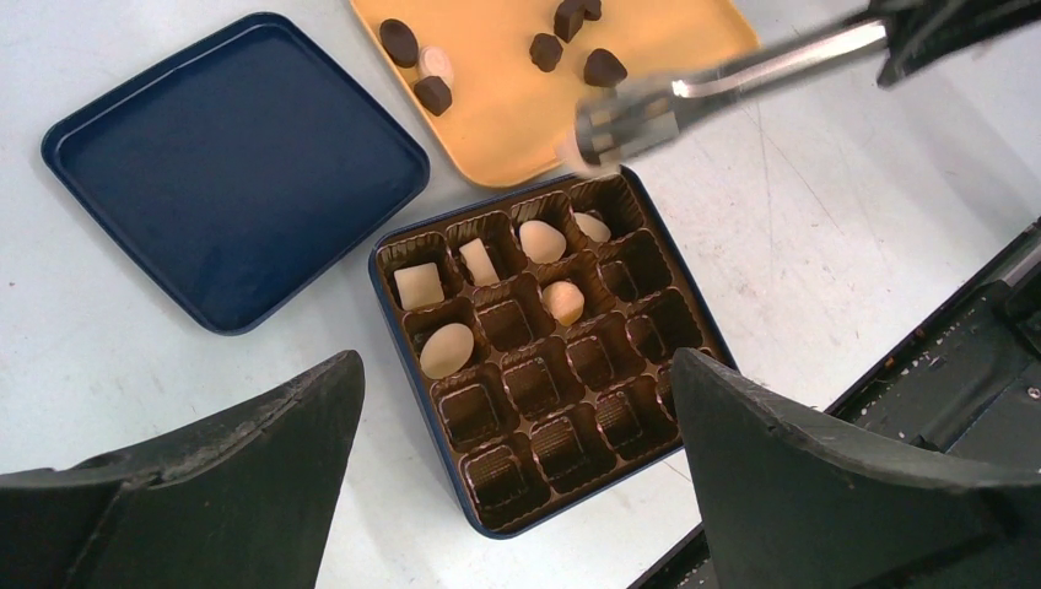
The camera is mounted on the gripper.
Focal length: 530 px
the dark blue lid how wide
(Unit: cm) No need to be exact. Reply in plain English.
My estimate is 19 centimeters.
